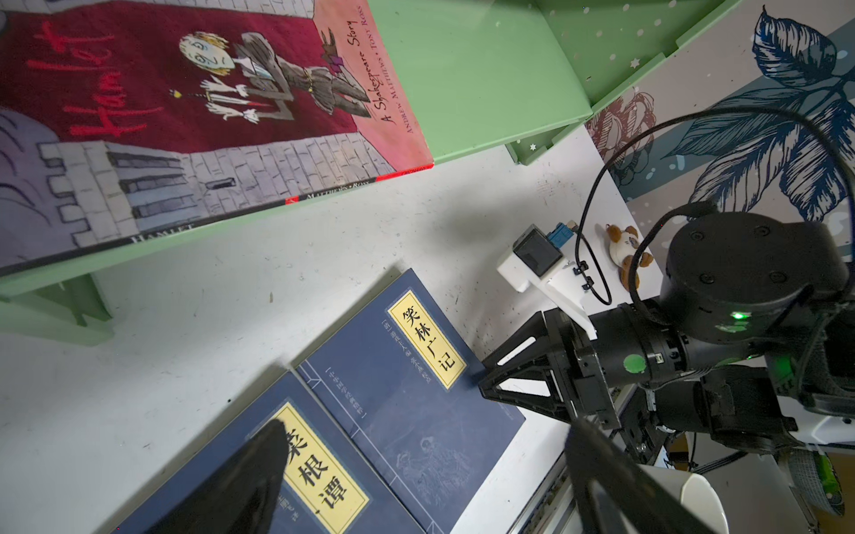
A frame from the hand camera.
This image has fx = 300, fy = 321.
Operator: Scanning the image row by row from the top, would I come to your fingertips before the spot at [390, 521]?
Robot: yes
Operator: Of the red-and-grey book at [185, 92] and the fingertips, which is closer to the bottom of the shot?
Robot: the fingertips
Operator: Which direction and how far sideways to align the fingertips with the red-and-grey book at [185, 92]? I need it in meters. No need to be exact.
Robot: left: 0.11 m
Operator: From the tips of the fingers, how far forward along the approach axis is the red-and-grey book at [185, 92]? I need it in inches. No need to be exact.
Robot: 4 in
